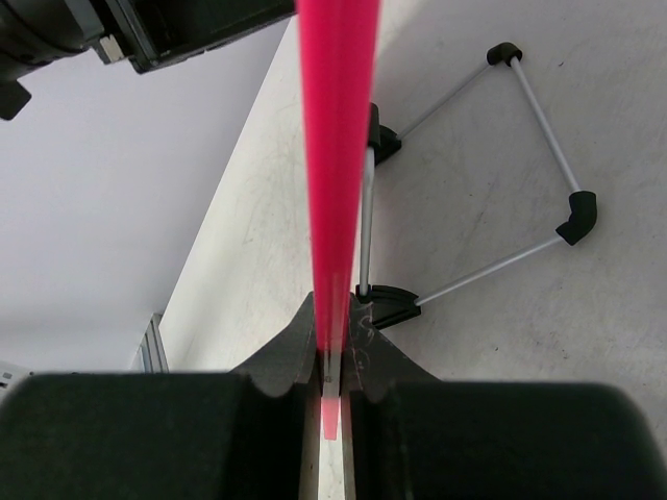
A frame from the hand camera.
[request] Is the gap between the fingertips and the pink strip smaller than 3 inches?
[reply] nope
